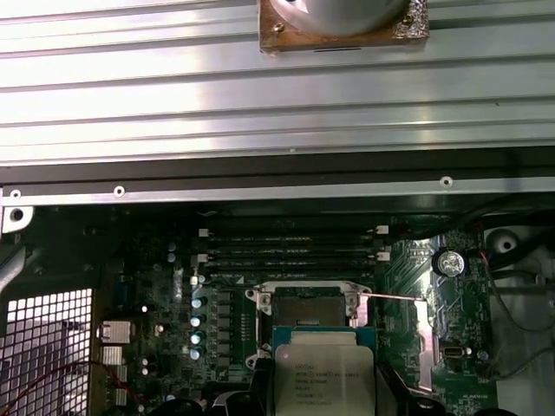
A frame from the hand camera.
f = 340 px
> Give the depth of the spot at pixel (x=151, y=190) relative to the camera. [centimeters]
14.7 centimeters
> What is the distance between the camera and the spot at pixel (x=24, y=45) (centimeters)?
36.4 centimeters
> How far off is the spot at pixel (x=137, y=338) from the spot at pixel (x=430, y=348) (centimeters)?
23.5 centimeters
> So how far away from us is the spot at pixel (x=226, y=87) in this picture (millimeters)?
334 millimeters
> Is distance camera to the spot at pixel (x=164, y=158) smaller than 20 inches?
yes
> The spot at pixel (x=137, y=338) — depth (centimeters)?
27.8 centimeters
